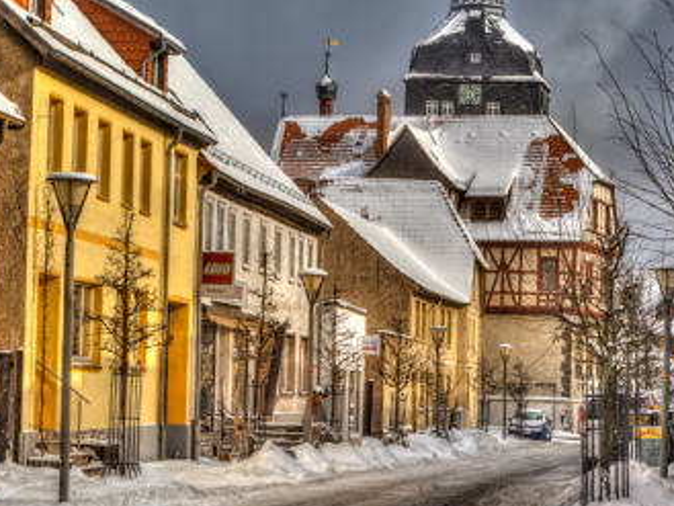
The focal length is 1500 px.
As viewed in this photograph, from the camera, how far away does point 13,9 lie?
25032 mm

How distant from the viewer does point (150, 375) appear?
103 ft

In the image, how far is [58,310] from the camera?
1049 inches

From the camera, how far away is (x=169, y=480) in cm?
2274

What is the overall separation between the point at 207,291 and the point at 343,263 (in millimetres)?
26595

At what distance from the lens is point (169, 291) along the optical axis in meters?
32.2

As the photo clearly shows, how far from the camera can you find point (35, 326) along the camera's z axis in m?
26.1

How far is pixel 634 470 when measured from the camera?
66.4ft

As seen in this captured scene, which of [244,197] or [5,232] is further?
[244,197]

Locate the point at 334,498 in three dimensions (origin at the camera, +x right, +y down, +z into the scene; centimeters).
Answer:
(-3, 384, 2358)

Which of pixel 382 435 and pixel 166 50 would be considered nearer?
pixel 166 50

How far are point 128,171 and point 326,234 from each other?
18.8 m

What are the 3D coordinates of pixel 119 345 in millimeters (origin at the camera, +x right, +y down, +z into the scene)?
(-3982, 1689, 27764)

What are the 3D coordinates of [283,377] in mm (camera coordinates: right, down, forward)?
(-1504, 3536, 42700)

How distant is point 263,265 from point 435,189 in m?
34.0

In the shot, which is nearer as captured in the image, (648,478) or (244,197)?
(648,478)

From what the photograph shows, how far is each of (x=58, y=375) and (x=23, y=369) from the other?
125cm

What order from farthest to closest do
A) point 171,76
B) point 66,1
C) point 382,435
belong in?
1. point 382,435
2. point 171,76
3. point 66,1

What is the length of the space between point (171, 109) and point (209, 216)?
137 inches

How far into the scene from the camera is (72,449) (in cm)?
2496

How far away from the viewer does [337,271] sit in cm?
6046

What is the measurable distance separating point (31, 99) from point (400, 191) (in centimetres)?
4812

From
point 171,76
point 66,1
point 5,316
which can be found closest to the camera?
point 5,316
